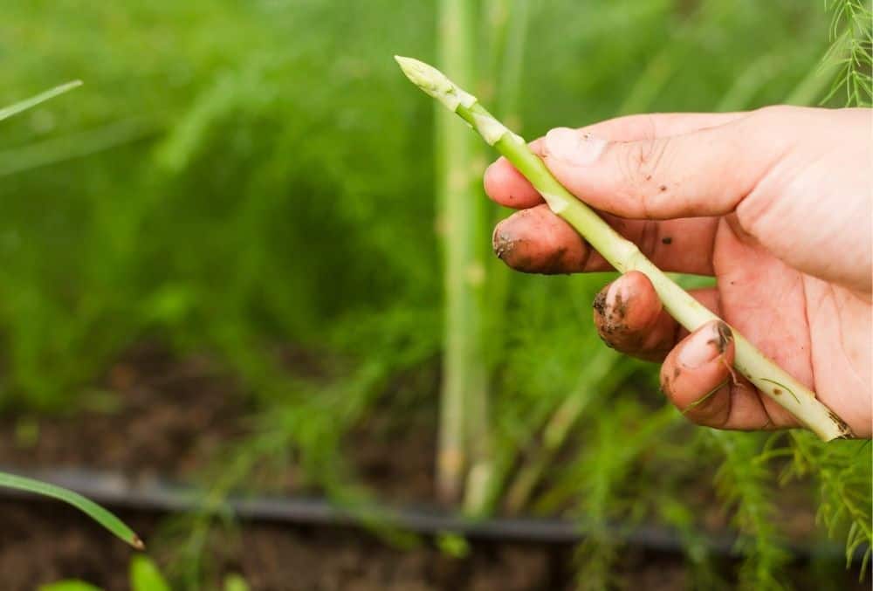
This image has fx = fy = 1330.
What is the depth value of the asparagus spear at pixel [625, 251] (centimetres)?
37.5 centimetres.
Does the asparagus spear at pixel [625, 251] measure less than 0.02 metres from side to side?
Yes.
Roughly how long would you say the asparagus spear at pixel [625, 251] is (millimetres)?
165 millimetres.
